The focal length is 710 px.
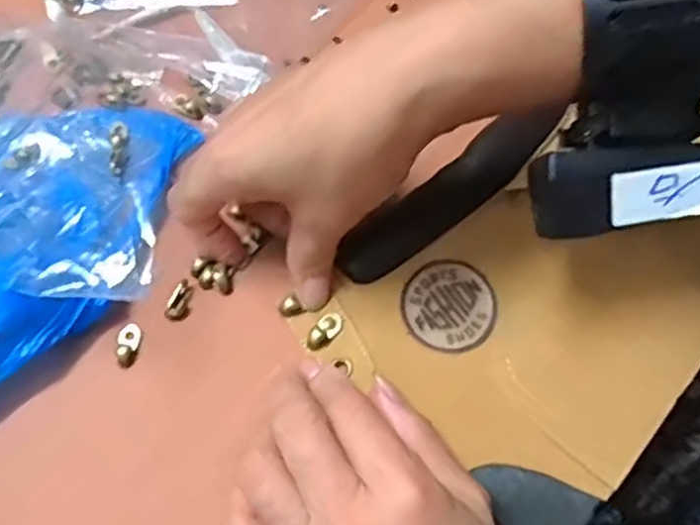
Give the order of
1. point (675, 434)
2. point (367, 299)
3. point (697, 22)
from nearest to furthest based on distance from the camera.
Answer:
point (697, 22)
point (367, 299)
point (675, 434)

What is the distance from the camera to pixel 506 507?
0.277 metres

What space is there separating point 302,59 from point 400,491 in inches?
9.37

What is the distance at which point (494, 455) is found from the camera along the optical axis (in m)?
0.282

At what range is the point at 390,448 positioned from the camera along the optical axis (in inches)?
9.51

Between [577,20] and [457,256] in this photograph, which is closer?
[577,20]

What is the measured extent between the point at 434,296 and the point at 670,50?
13.2cm

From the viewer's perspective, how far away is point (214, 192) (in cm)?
26.8

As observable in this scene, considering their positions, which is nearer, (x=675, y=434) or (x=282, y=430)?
(x=282, y=430)

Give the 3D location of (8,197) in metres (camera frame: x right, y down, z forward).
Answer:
(-0.165, -0.031, 0.324)

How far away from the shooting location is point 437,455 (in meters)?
0.263

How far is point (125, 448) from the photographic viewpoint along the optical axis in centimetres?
28.7

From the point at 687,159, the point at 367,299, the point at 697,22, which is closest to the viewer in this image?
the point at 697,22

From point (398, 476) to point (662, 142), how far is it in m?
0.135

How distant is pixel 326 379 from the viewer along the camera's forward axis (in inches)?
10.99

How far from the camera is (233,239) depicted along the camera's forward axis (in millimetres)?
313

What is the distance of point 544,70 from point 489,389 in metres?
0.130

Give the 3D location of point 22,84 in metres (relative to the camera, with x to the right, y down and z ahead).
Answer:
(-0.176, -0.095, 0.362)

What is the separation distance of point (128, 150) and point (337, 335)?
0.143 meters

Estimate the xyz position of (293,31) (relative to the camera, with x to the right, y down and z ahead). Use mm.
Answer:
(-32, -127, 388)

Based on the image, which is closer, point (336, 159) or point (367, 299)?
point (336, 159)

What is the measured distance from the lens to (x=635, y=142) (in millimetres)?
234

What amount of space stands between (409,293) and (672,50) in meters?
0.137
